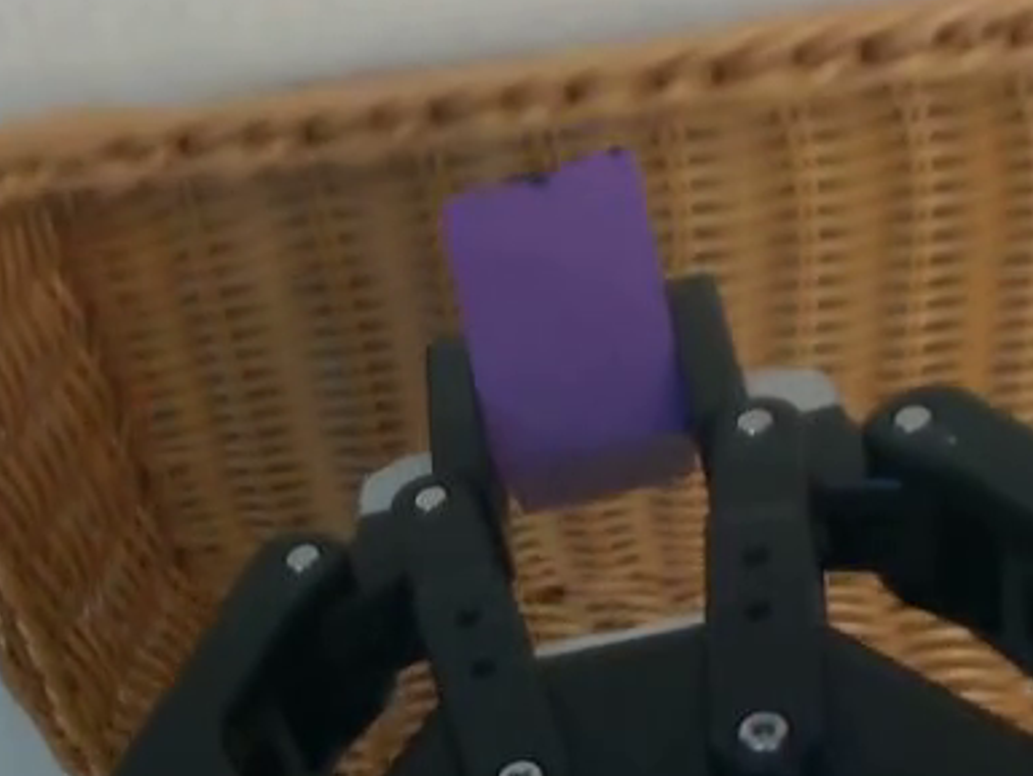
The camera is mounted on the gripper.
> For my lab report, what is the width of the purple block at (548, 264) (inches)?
1.0 inches
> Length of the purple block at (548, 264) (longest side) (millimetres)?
40 millimetres
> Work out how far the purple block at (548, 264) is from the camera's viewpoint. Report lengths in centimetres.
20.4 centimetres
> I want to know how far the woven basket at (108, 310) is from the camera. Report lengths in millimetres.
383 millimetres
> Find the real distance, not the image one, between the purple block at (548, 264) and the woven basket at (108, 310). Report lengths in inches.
7.8 inches
